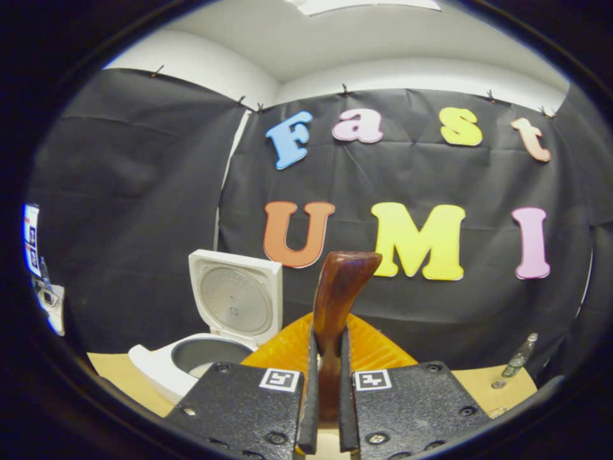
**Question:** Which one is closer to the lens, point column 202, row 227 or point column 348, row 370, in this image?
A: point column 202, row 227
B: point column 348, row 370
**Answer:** B

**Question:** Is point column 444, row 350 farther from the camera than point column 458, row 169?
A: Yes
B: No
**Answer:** B

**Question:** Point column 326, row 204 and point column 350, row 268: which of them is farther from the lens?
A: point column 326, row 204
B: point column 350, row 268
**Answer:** A

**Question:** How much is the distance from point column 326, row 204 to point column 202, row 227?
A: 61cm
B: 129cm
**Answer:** A

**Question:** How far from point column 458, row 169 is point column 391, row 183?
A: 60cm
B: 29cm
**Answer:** B

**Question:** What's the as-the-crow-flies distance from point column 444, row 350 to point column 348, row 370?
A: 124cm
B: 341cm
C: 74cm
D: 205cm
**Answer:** C

